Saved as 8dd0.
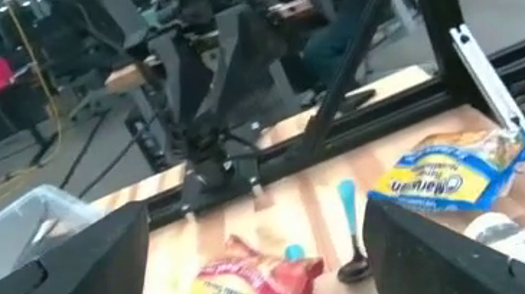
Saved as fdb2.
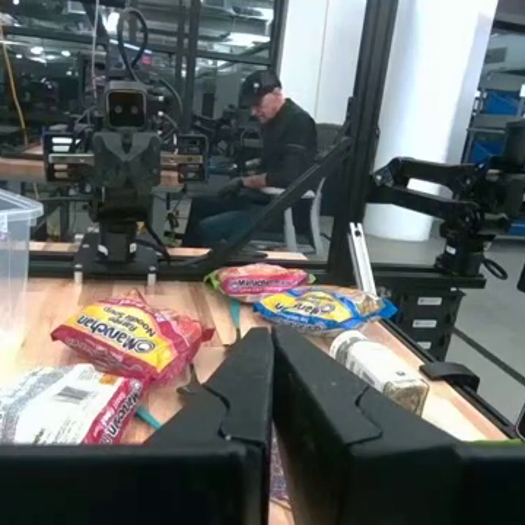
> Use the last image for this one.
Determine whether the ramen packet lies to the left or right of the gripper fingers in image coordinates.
left
